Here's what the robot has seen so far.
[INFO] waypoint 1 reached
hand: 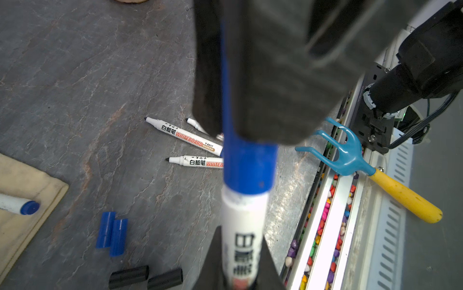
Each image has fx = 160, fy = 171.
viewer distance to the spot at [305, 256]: 21.1 cm
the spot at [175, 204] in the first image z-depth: 20.8 cm
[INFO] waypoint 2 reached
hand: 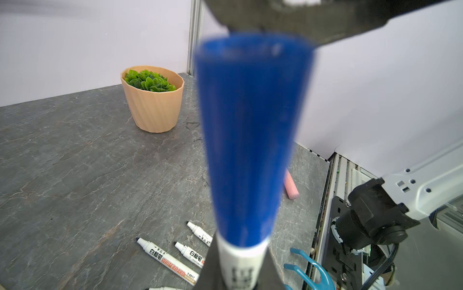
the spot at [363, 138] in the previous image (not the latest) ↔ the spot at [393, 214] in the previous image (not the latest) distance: 11.4 cm
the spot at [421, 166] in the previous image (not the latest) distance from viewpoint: 28.2 cm
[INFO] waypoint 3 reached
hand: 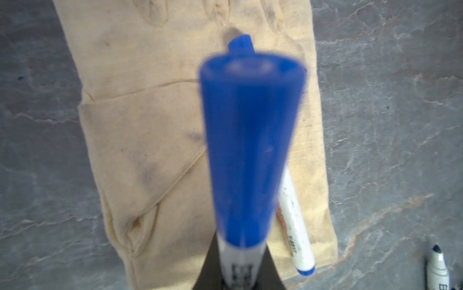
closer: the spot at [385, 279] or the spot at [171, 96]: the spot at [171, 96]
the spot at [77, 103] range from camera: 8.4 cm
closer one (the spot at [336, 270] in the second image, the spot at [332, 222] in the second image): the spot at [336, 270] in the second image
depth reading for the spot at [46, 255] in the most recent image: 8.6 cm
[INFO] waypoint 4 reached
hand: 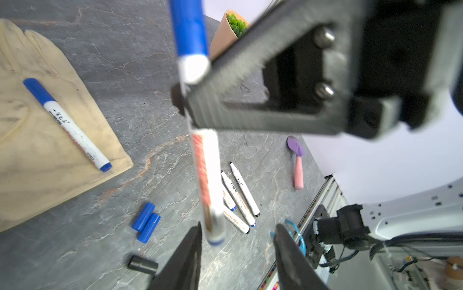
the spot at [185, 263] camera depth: 7.0 cm
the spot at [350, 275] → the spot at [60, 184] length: 71.1 cm
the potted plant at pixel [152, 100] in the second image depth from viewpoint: 35.6 cm
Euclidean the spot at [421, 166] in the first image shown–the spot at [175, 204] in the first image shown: 41.0 cm
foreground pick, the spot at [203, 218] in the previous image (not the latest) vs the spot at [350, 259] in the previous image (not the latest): the spot at [203, 218] in the previous image (not the latest)
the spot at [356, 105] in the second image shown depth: 52.0 cm
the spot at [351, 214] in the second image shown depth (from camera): 32.4 cm
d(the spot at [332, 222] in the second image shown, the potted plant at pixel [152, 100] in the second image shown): 47.7 cm
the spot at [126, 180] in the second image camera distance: 32.3 cm
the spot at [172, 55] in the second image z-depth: 68.6 cm
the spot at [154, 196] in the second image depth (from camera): 31.5 cm
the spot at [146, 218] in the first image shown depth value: 19.8 cm
